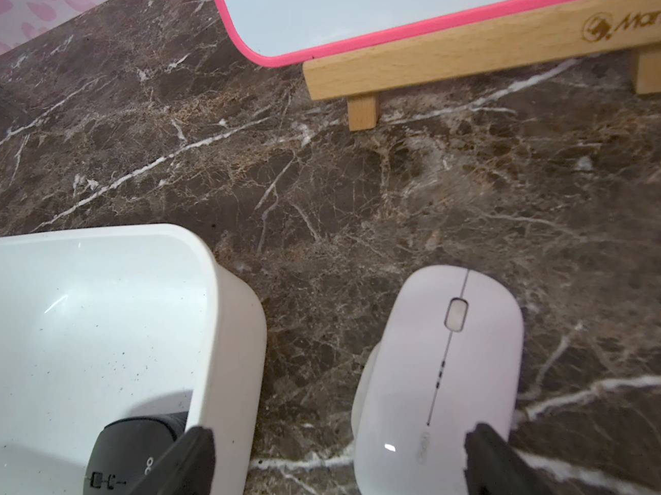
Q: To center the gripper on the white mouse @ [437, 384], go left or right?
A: right
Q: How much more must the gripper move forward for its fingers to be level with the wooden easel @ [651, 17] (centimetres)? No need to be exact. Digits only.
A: 10
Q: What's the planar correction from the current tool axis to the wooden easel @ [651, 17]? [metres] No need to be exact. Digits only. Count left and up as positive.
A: -0.12, 0.10
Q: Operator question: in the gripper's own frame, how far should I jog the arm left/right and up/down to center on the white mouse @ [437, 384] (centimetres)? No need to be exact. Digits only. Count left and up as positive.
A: -4, -2
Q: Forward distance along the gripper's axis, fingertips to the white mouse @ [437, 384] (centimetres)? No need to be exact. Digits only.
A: 4
